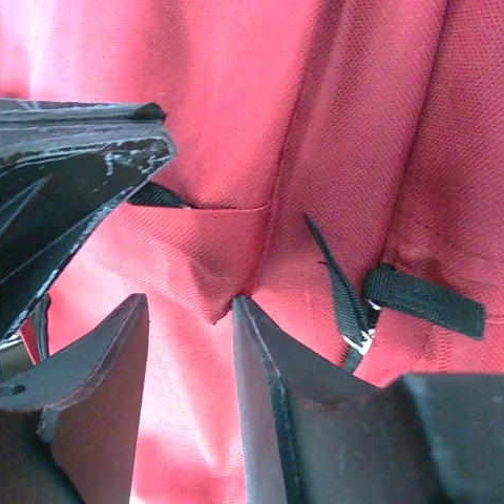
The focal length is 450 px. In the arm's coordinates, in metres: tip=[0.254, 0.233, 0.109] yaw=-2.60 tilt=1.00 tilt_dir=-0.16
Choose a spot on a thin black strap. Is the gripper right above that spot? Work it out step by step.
Thin black strap: at (397, 291)
Where the gripper would land: (172, 304)
Gap right in the picture: about 0.054 m
Gap up in the picture: about 0.011 m
Picture right, in the arm's axes = (cos(yaw), sin(yaw)) = (cos(-2.60), sin(-2.60)) = (-0.857, -0.516)
Picture up, in the arm's axes = (-sin(yaw), cos(yaw)) = (0.516, -0.857)
Move = gap right * picture right + gap up * picture up = 0.054 * (-0.857, -0.516) + 0.011 * (0.516, -0.857) = (-0.041, -0.037) m
Goal = tip + move = (0.254, 0.233) + (-0.041, -0.037) = (0.213, 0.196) m
Length of the move = sqrt((-0.041)^2 + (-0.037)^2) = 0.055 m
Lined up (within 0.02 m)? 0.055 >= 0.02, so no
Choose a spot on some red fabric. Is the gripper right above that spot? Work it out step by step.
Red fabric: at (419, 120)
Where the gripper would land: (172, 304)
Gap right in the picture: about 0.053 m
Gap up in the picture: about 0.058 m
Picture right, in the arm's axes = (cos(yaw), sin(yaw)) = (cos(-2.60), sin(-2.60)) = (-0.857, -0.516)
Picture up, in the arm's axes = (-sin(yaw), cos(yaw)) = (0.516, -0.857)
Move = gap right * picture right + gap up * picture up = 0.053 * (-0.857, -0.516) + 0.058 * (0.516, -0.857) = (-0.015, -0.077) m
Goal = tip + move = (0.254, 0.233) + (-0.015, -0.077) = (0.239, 0.156) m
Length of the move = sqrt((-0.015)^2 + (-0.077)^2) = 0.078 m
Lined up (within 0.02 m)? 0.078 >= 0.02, so no
